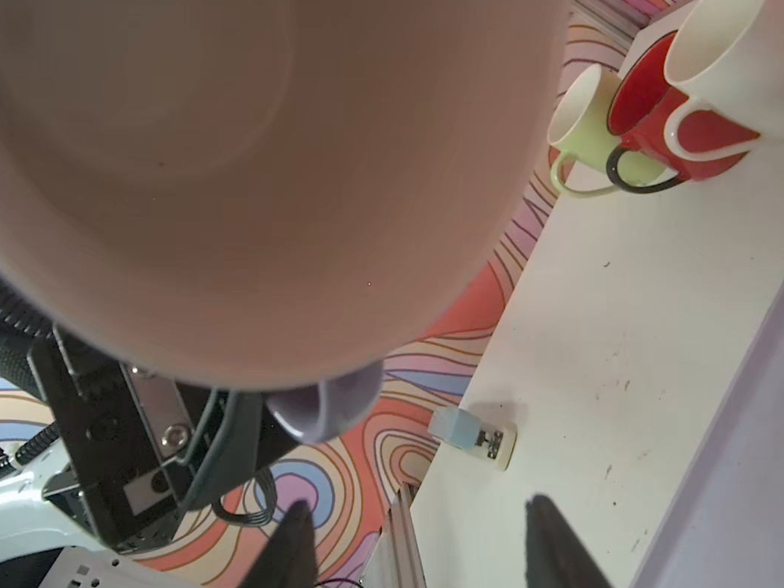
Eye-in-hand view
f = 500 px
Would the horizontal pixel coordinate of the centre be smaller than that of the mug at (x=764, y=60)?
yes
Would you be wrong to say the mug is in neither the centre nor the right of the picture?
yes
